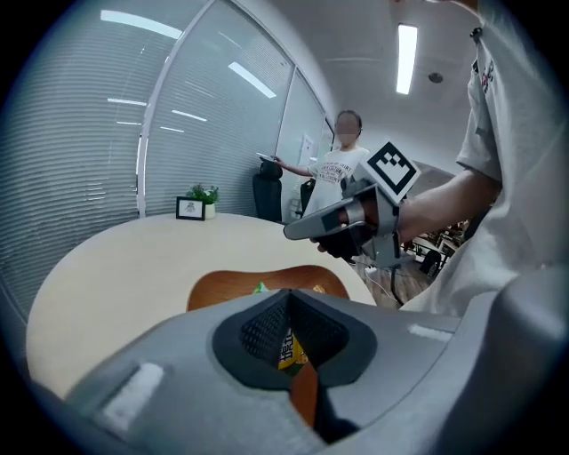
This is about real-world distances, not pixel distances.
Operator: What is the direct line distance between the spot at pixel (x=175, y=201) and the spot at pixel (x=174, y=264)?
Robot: 22.7 in
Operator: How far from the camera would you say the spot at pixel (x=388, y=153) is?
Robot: 4.6 in
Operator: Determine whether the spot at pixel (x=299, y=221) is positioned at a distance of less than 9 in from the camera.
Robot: Yes
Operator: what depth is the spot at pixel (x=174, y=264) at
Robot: 11.3 in
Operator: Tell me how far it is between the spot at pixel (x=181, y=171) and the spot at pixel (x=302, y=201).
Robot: 51.3 in
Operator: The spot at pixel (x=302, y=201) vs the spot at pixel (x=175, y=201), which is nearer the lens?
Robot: The spot at pixel (x=175, y=201)
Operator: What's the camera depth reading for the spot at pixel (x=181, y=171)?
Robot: 25.0 in
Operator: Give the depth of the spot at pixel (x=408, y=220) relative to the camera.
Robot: 5.5 in
